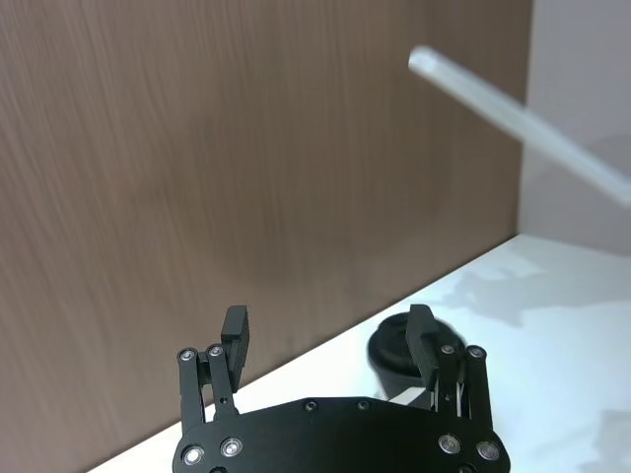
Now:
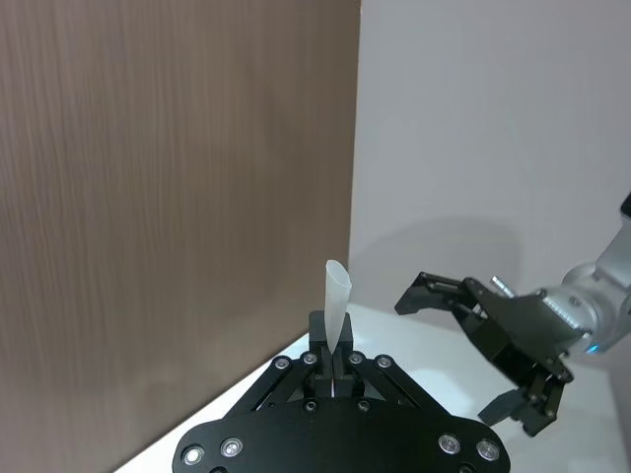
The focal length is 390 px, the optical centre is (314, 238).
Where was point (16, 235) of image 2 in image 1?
[215, 140]
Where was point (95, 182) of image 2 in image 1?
[271, 94]
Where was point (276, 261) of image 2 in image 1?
[439, 180]
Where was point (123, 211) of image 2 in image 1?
[295, 121]
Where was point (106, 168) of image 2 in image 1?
[280, 80]
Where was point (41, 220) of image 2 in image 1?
[232, 128]
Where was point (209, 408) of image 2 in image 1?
[374, 318]
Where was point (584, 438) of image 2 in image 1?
out of view
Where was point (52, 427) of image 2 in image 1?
[249, 308]
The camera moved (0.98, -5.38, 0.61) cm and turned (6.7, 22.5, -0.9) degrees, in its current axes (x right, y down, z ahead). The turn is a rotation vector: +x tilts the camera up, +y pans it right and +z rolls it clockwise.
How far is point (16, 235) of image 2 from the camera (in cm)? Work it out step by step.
In image 1: (215, 140)
Lens distortion: small
With the camera's turn undone = (215, 140) rotated by (-6.7, -22.5, 0.9) degrees = (30, 170)
Disparity in y = 170 − 235 = -65 px
Pixels from centre = 170 − 238 = -68 px
Depth = (focal length × move down − pixels from centre × move ahead) / disparity = (390 × (-5.38) − (-68) × 0.61) / (-65) = (-2098.2 − (-41.48)) / (-65) = -2056.72 / (-65) = 31.6 cm
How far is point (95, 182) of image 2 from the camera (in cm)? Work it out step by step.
In image 1: (271, 94)
Lens distortion: small
With the camera's turn undone = (271, 94) rotated by (-6.7, -22.5, 0.9) degrees = (107, 127)
Disparity in y = 127 − 182 = -55 px
Pixels from centre = 127 − 238 = -111 px
Depth = (focal length × move down − pixels from centre × move ahead) / disparity = (390 × (-5.38) − (-111) × 0.61) / (-55) = (-2098.2 − (-67.71)) / (-55) = -2030.49 / (-55) = 36.9 cm
